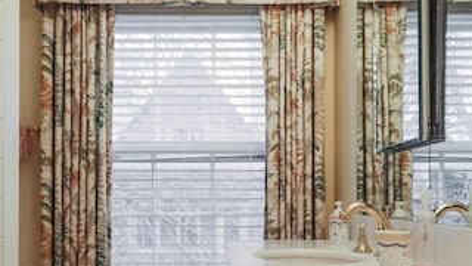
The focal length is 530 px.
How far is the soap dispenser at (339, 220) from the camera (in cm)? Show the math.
Edges: (338, 201), (338, 245)
Physical size ≈ 19.4 cm
Size in pixels = 245 - 201 = 44 px
Depth = focal length × physical size / size in pixels = 530 × 19.4 / 44 = 233.7 cm
